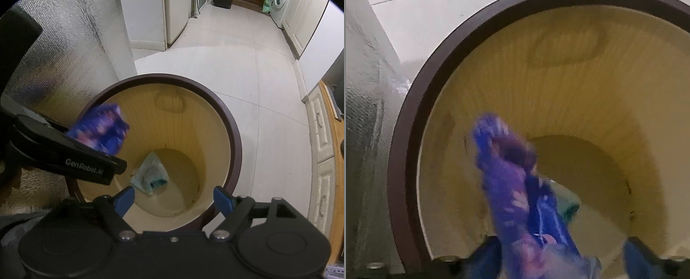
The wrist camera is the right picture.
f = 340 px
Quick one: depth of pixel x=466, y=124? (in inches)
Roughly 9.5 inches from the viewpoint.
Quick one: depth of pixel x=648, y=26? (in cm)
Close to 21.5 centimeters.
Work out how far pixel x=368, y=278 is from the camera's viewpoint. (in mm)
Around 86 millimeters.
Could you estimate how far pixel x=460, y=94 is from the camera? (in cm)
I'd estimate 21.0 centimeters.
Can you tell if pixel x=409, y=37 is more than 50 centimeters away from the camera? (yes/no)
Yes.
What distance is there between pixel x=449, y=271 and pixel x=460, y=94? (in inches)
~5.2 inches
